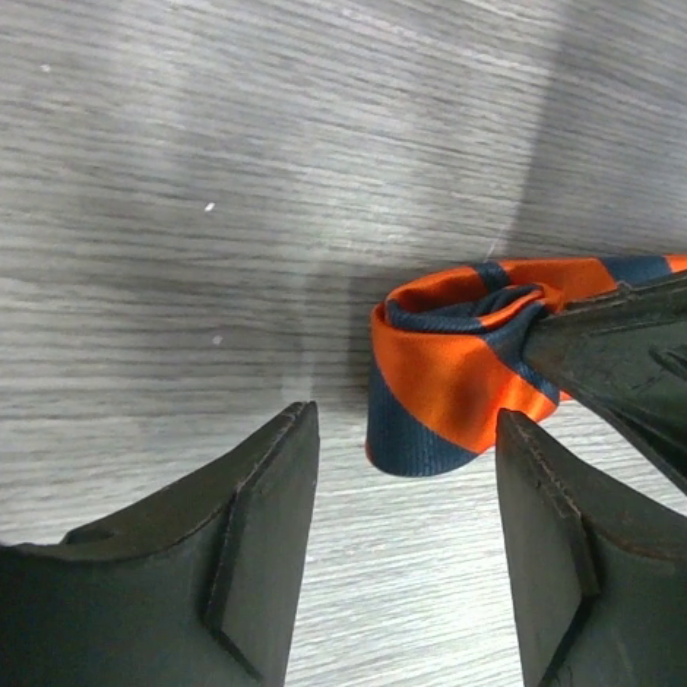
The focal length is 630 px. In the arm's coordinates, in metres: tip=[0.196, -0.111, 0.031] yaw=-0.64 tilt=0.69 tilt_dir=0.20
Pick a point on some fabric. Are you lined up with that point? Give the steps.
Fabric: at (452, 322)
Where the gripper would land if lowered vertically: (404, 415)
Offset right in the image ≈ 0.012 m
Offset up in the image ≈ 0.021 m
Image right, in the arm's axes = (cos(yaw), sin(yaw)) = (cos(-0.64), sin(-0.64)) = (0.802, -0.597)
Image up, in the arm's axes = (-sin(yaw), cos(yaw)) = (0.597, 0.802)
Move = offset right × image right + offset up × image up = 0.012 × (0.802, -0.597) + 0.021 × (0.597, 0.802) = (0.022, 0.010) m
Goal = tip + move = (0.196, -0.111) + (0.022, 0.010) = (0.218, -0.101) m
Distance to move = √(0.022² + 0.010²) = 0.024 m
Lined up (within 0.02 m)? 0.024 ≥ 0.02, so no
